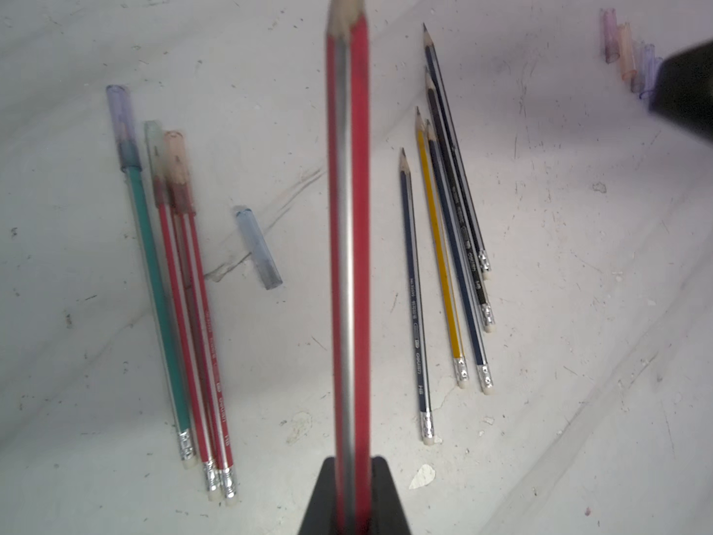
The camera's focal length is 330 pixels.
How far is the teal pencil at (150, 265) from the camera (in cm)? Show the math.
Actual span ≈ 20.9 cm
Edge pixels: (115, 85), (189, 464)
Span in the image = √((189 - 115)² + (464 - 85)²) = 386 px
Distance = focal length · actual span / span in the image = 330 · 20.9 / 386 = 17.9 cm
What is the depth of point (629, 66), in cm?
30.1
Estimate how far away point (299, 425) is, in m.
0.197
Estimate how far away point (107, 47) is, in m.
0.199
